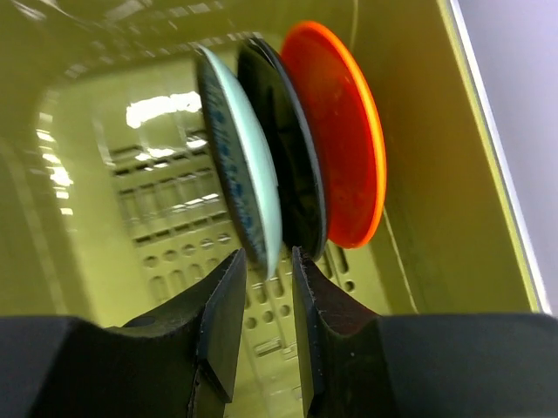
Question: Toward which side of the photo does the orange-red plate located at (344, 131) have to be moved to sit in line with the gripper?
Answer: left

Question: is the robot's hand on the left or right of the dark plate located at (292, 174) in this shot?
Answer: left

